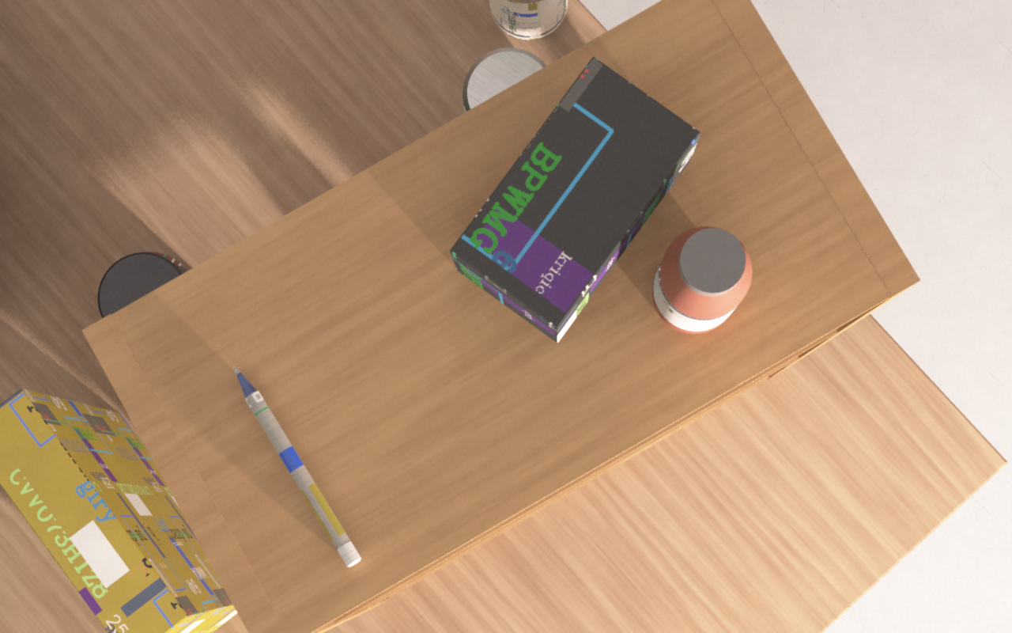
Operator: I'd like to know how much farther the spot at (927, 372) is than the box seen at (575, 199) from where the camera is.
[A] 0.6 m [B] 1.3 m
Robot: B
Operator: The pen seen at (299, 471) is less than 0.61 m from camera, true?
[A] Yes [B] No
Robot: B
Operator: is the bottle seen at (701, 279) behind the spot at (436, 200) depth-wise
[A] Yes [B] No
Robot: B
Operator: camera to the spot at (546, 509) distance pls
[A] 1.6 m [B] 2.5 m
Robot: A
